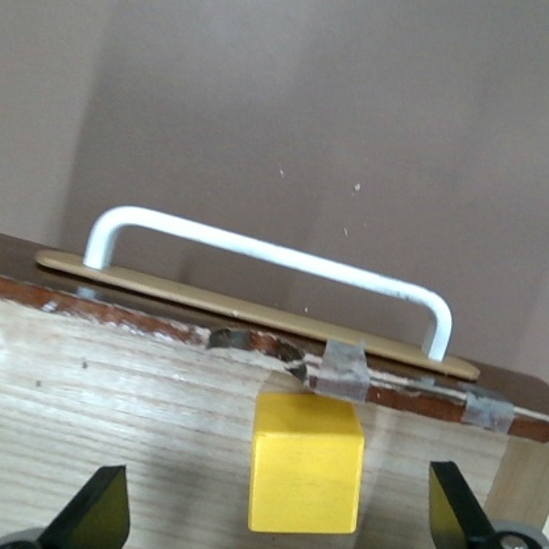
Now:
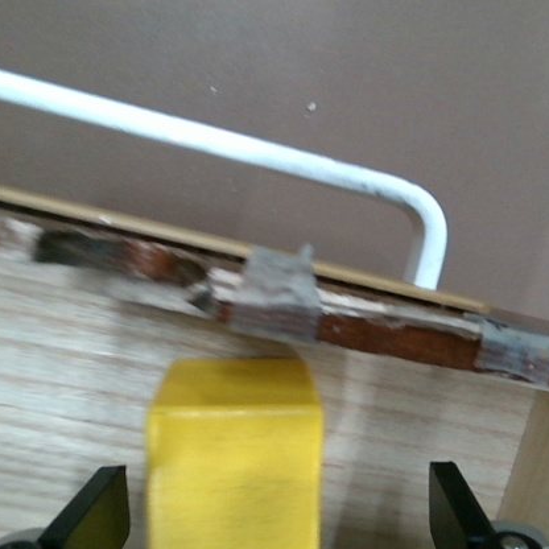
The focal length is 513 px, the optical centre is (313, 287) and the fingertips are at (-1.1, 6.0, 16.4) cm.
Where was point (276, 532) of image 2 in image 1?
[330, 514]
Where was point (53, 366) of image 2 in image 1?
[178, 392]
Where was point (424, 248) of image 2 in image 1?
[436, 334]
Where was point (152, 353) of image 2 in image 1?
[244, 386]
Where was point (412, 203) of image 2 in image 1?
[429, 306]
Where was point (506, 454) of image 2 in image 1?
[489, 470]
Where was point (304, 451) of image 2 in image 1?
[351, 464]
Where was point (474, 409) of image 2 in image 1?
[467, 436]
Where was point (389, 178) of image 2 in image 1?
[415, 288]
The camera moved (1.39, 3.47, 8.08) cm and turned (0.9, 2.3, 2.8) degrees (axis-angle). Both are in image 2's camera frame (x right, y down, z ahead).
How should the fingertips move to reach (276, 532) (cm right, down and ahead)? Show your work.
Same point in image 1: (330, 514)
Lens distortion: small
Without the rotation = (330, 514) rotated by (-0.9, -2.3, -2.8) degrees = (321, 523)
Shift in x = 321 - 276 = 45 px
Pixels from centre = 321 - 313 = 8 px
Depth = (focal length * move right - pixels from centre * move ahead) / shift = (513 * 1.39 - 8 * 8.08) / 45 = (713.07 - 64.64) / 45 = 648.43 / 45 = 14.4 cm
Right of the camera = (x - centre x) * depth / focal length = (276 - 313) * 14.4 / 513 = -1.0 cm
Down from the camera = (y - centre y) * depth / focal length = (532 - 287) * 14.4 / 513 = 6.9 cm
Offset = (right, down, depth) - fingertips = (-1.0, 6.9, 14.4) - (-1.1, 6.0, 16.4) = (0.1, 0.9, -2.0) cm
If I closed now, would that point be between the fingertips? yes
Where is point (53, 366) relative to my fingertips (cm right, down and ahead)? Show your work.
Same point in image 1: (178, 392)
Lens distortion: small
Without the rotation = (178, 392) rotated by (-0.9, -2.3, -2.8) degrees = (161, 409)
Shift in x = 161 - 53 = 108 px
Pixels from centre = 161 - 313 = -152 px
Depth = (focal length * move right - pixels from centre * move ahead) / shift = (513 * 1.39 - (-152) * 8.08) / 108 = (713.07 - (-1228.16)) / 108 = 1941.23 / 108 = 18.0 cm
Right of the camera = (x - centre x) * depth / focal length = (53 - 313) * 18.0 / 513 = -9.1 cm
Down from the camera = (y - centre y) * depth / focal length = (366 - 287) * 18.0 / 513 = 2.8 cm
Offset = (right, down, depth) - fingertips = (-9.1, 2.8, 18.0) - (-1.1, 6.0, 16.4) = (-8.0, -3.2, 1.6) cm
If I closed now, would that point be between the fingertips? no
